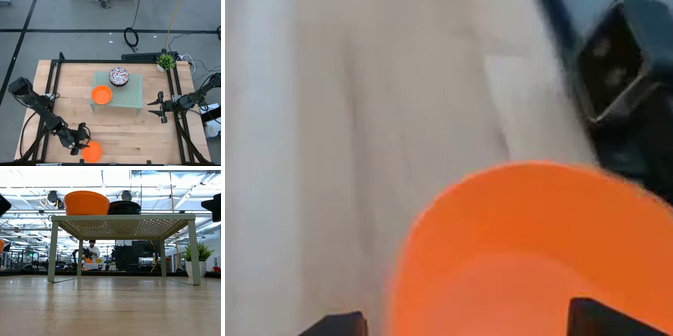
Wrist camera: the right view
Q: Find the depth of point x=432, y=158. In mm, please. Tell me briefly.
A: The depth of point x=432, y=158 is 263 millimeters.
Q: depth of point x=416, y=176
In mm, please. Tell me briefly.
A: The range from the camera to point x=416, y=176 is 255 millimeters.
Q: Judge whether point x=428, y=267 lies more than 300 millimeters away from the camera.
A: nope
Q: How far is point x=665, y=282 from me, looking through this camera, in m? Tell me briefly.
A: Point x=665, y=282 appears at a camera distance of 0.212 meters.
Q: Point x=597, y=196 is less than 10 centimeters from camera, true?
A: nope
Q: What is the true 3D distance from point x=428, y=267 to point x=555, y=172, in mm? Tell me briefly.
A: The distance separating point x=428, y=267 and point x=555, y=172 is roughly 60 millimeters.
